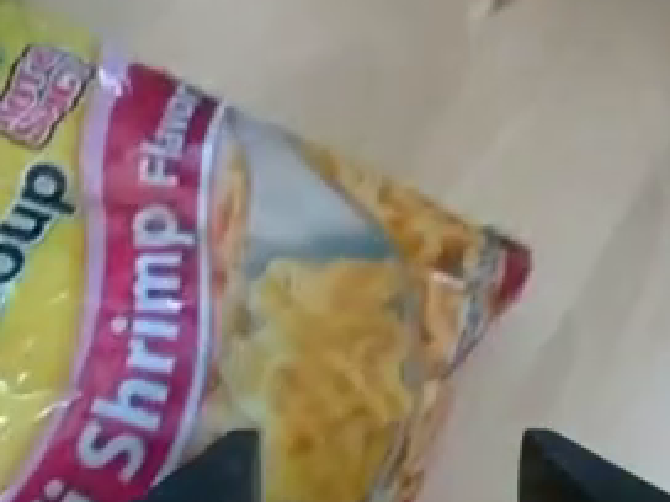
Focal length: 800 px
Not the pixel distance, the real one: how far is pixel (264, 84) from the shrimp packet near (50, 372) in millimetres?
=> 73
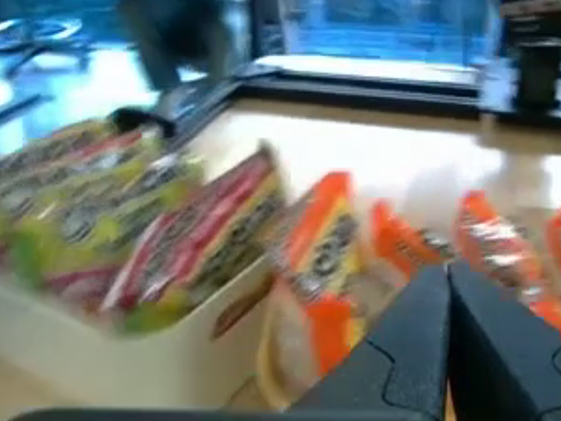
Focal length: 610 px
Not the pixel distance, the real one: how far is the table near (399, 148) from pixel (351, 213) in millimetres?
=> 328
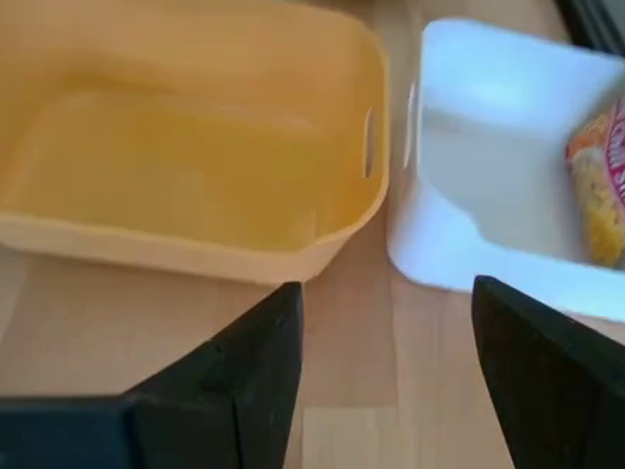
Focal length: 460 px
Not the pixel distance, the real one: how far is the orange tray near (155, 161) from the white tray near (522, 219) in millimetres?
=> 234
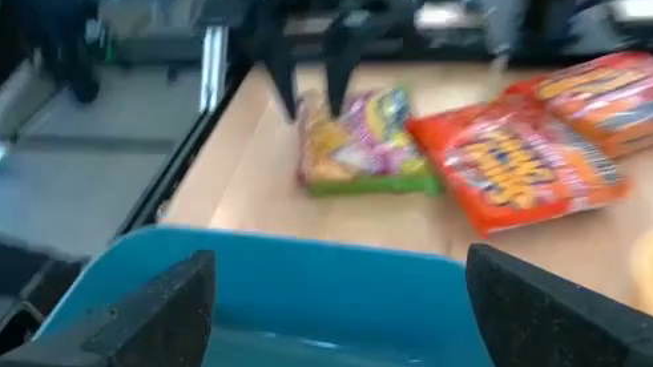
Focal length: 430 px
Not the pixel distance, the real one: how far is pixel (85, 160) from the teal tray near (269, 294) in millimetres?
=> 1790
